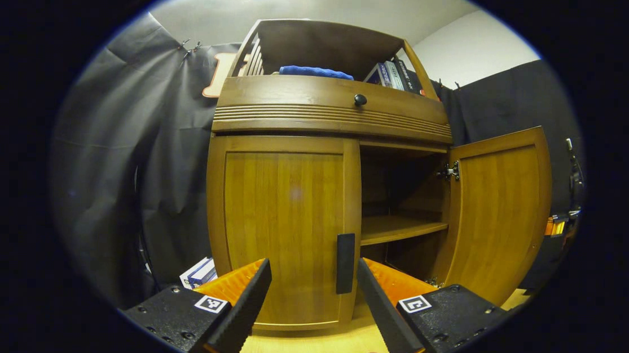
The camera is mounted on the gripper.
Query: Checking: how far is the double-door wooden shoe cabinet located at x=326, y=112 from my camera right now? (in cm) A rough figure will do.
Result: The camera is 31 cm from the double-door wooden shoe cabinet located at x=326, y=112.
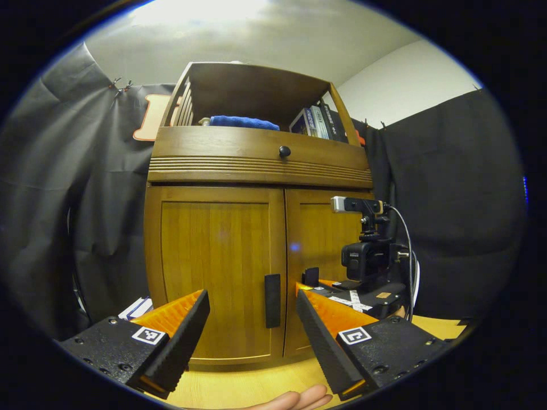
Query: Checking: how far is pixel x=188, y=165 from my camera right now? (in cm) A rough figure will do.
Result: The camera is 30 cm from pixel x=188, y=165.
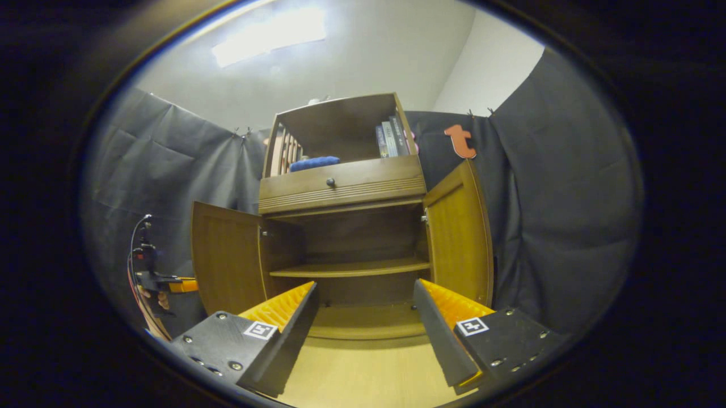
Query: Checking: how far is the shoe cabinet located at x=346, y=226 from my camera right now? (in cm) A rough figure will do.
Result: The camera is 92 cm from the shoe cabinet located at x=346, y=226.
